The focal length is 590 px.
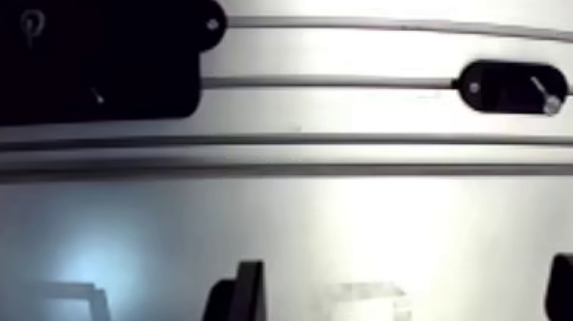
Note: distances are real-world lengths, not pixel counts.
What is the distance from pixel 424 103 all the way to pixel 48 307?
0.41 m

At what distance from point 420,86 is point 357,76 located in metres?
0.06

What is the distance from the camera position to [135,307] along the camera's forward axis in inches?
21.41

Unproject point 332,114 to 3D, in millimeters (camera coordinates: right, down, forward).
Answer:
(39, -39, 500)

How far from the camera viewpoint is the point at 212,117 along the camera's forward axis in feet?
1.63

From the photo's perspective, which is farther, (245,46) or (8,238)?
(8,238)

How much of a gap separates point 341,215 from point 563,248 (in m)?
0.23

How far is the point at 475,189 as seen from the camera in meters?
0.52

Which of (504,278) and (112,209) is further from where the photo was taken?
(504,278)

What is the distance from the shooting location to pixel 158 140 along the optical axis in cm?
50.1

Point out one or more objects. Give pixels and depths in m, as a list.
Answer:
- bolt [544, 95]: 0.480 m
- black tray [126, 54]: 0.466 m
- small black holder [498, 85]: 0.481 m

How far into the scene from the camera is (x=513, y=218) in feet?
1.74

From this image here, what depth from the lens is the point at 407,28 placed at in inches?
18.82

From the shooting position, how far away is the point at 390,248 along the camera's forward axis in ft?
1.75

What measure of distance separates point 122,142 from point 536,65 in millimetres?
370

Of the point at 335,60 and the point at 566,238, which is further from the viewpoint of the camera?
the point at 566,238

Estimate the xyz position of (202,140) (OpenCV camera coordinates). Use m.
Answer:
(-0.073, -0.017, 0.505)

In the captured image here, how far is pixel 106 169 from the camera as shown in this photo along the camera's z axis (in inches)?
19.88
